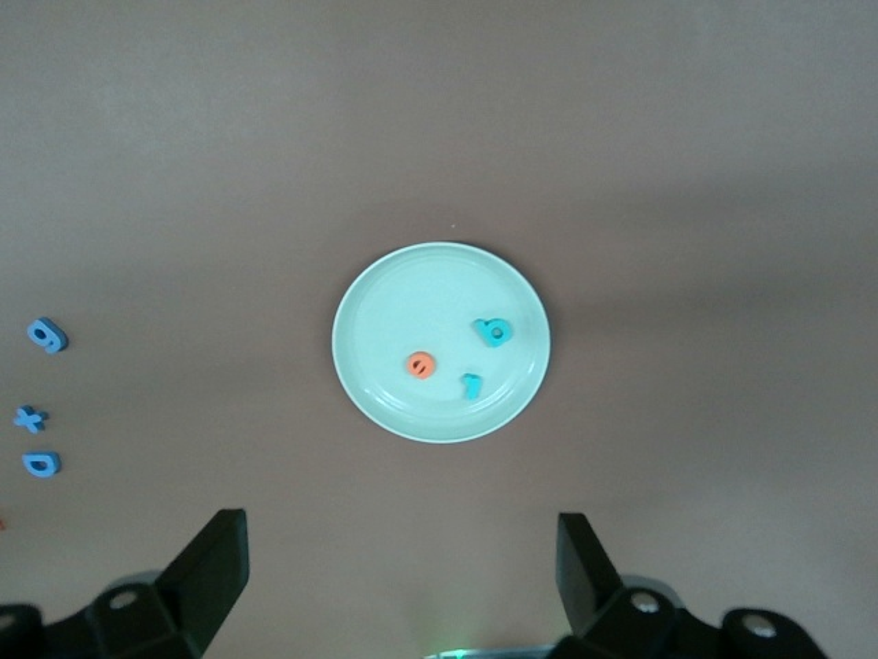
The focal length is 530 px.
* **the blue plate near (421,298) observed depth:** 0.491 m
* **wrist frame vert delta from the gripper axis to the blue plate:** Up: 0.052 m
